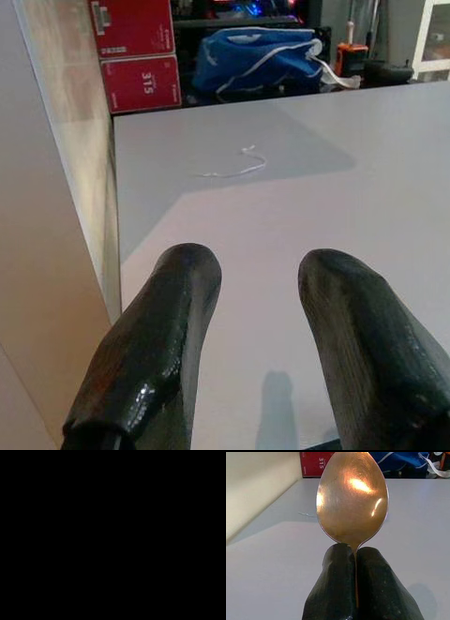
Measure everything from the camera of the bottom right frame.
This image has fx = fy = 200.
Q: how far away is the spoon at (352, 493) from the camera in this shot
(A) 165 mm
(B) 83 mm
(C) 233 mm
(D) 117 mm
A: D
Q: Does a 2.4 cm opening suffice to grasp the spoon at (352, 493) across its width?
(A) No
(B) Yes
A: A
